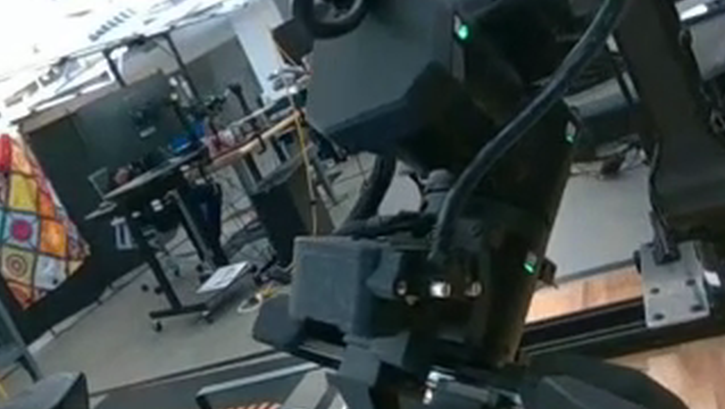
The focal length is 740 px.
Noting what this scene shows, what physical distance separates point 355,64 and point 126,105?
427.8 centimetres

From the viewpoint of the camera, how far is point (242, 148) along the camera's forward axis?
4.910 metres

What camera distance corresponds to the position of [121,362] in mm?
4130

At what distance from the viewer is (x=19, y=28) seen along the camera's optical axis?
17.476 ft

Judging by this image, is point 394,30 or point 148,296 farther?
point 148,296

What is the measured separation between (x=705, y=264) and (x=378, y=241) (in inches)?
19.78

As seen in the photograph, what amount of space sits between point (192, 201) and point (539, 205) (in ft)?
15.059

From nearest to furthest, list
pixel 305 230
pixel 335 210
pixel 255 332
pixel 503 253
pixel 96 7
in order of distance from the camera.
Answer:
pixel 503 253 → pixel 255 332 → pixel 305 230 → pixel 335 210 → pixel 96 7

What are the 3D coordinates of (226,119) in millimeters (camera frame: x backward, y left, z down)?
(-5521, 1036, -636)

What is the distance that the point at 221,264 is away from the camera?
4.831 metres

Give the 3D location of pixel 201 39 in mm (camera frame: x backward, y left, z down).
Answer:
(-5675, 1254, -1262)

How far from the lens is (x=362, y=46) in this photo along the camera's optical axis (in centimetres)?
28.1

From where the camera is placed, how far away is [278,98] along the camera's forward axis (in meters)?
5.572

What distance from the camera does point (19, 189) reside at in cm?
534.7

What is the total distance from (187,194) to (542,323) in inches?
160.62

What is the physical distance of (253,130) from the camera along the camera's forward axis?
5.294 m

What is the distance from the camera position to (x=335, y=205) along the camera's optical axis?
16.967ft

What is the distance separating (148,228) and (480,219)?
454.8 cm

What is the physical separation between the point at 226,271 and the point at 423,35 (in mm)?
4452

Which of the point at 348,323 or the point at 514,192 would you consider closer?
the point at 348,323

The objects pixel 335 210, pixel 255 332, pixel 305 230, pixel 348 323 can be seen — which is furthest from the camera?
pixel 335 210

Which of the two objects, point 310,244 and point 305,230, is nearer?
point 310,244

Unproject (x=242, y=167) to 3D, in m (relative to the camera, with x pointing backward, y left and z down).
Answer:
(-4.981, 0.828, -0.252)
